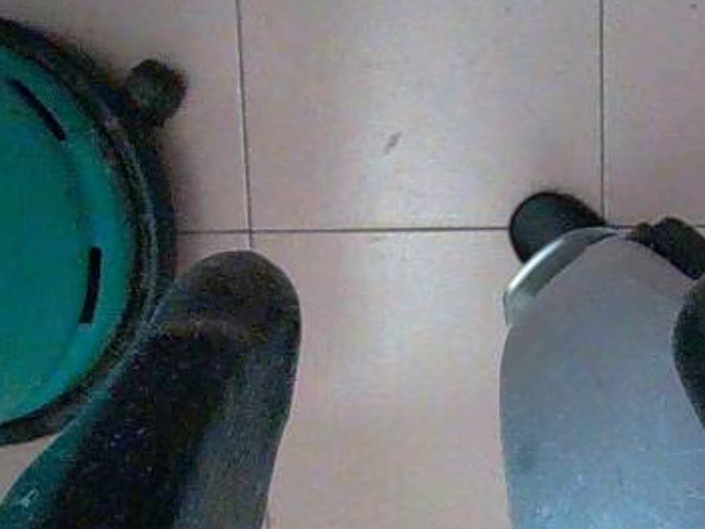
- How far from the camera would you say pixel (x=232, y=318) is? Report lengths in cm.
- Roughly 8.4 cm.
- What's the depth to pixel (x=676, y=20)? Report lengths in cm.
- Pixel (x=676, y=20) sits about 56.9 cm away.
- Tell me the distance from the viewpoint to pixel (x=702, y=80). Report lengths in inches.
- Its depth is about 22.5 in.
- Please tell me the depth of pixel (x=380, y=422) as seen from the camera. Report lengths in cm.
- Close to 67.2 cm.
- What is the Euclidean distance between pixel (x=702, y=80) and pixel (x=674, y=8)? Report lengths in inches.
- The distance is about 2.2 in.
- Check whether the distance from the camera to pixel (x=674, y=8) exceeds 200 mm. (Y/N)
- Y
